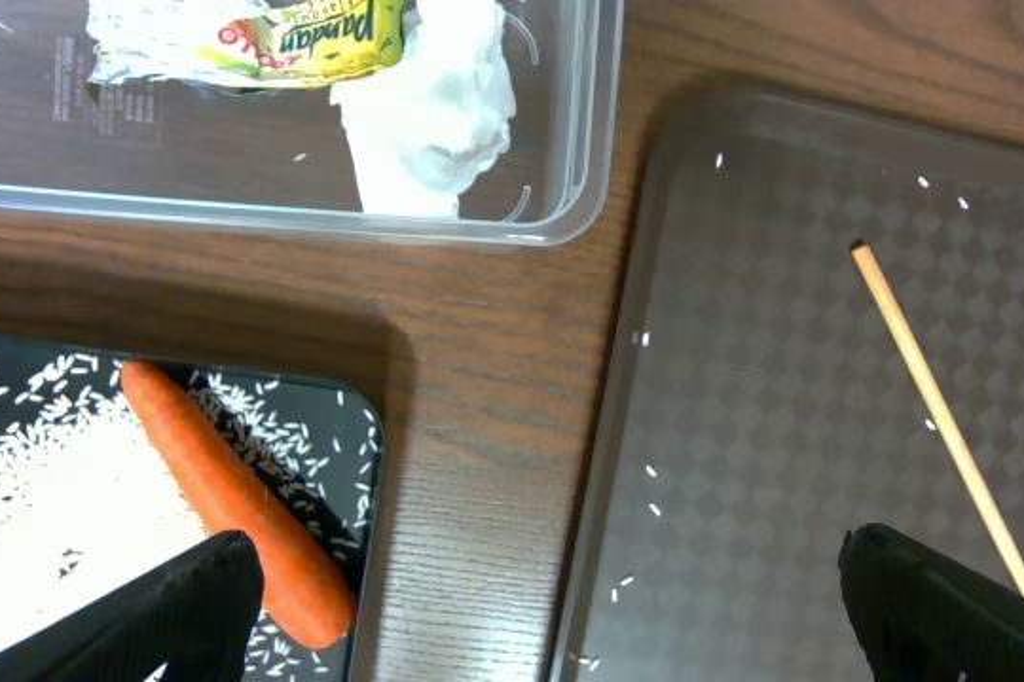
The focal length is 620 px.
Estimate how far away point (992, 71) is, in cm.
29.6
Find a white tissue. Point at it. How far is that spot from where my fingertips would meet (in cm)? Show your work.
Where the fingertips would meet: at (546, 559), depth ≈ 9.5 cm
White tissue: at (427, 112), depth ≈ 24.7 cm
Forward = object depth - fingertip depth = 24.7 - 9.5 = 15.2 cm
Right of the fingertips ≈ -4.9 cm
Down from the fingertips ≈ -12.6 cm
Straight-line distance = sqrt(forward^2 + right^2 + down^2) = sqrt(15.2^2 + (-4.9)^2 + (-12.6)^2) = 20.3 cm
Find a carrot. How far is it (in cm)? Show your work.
Pixel: (310, 599)
Edge pixels: (126, 368), (340, 636)
Apparent span = sqrt((340 - 126)^2 + (636 - 368)^2) = 343 px
Real span ≈ 13.9 cm
Distance from the camera = focal length * real span / apparent span = 620 * 13.9 / 343 = 25.1 cm
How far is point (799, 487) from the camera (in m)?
0.289
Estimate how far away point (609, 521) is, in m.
0.281
